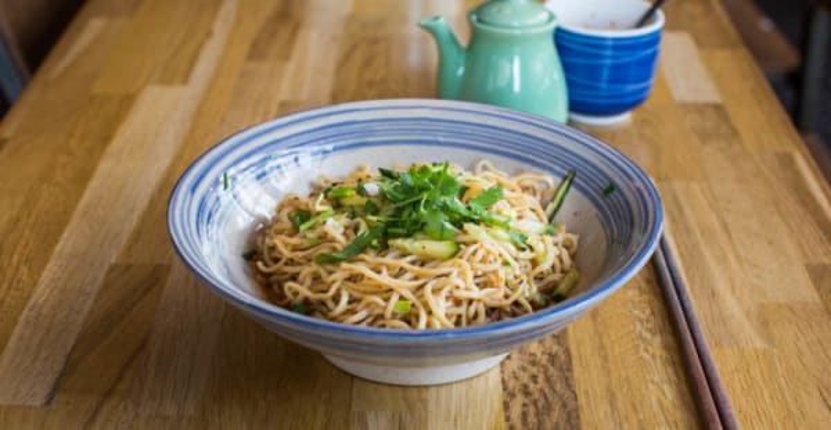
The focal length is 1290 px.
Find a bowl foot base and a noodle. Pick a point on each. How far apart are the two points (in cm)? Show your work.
Bowl foot base: at (416, 372), depth: about 56.8 cm
Noodle: at (412, 275), depth: about 58.3 cm
Offset across the image: about 4.2 cm
Depth offset = 58.3 - 56.8 = 1.5 cm
Total distance = sqrt(offset across the image^2 + depth offset^2) = sqrt(4.2^2 + 1.5^2) = 4.5 cm
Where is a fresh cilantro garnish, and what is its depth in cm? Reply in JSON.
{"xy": [412, 210], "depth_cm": 59.2}
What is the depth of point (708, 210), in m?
0.698
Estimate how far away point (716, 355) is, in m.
0.596
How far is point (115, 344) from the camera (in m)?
0.604
